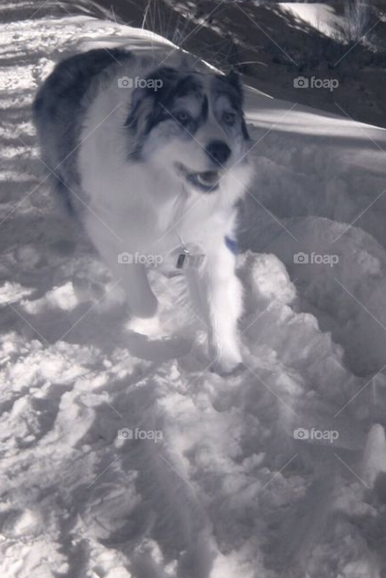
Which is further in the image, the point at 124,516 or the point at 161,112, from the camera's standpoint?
the point at 161,112

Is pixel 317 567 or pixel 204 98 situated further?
pixel 204 98

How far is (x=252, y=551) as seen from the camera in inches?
97.9

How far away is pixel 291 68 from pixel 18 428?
22.2 m

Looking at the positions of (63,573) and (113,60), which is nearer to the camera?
(63,573)

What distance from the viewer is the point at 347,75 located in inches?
862

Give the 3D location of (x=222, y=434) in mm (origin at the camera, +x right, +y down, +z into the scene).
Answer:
(132, 625, 3083)

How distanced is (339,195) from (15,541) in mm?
3269

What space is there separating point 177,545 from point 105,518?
0.32m

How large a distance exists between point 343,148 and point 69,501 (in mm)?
3769

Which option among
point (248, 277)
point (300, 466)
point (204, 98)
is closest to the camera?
point (300, 466)

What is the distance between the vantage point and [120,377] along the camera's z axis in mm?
3593

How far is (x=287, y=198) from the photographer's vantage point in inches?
211

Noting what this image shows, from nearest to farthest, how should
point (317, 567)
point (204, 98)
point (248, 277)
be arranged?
1. point (317, 567)
2. point (204, 98)
3. point (248, 277)

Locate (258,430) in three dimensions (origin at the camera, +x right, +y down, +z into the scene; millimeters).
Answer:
(294, 614, 3088)

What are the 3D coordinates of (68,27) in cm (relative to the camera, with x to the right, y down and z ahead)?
(-277, -580, 1490)

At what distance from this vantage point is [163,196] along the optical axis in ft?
12.9

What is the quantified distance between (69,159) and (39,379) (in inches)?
72.0

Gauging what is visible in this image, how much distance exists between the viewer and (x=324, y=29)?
27358mm

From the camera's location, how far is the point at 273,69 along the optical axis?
22482mm

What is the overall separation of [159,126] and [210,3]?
94.6 feet

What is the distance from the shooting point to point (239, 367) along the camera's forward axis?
3.56 m

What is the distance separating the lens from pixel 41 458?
3.06 m
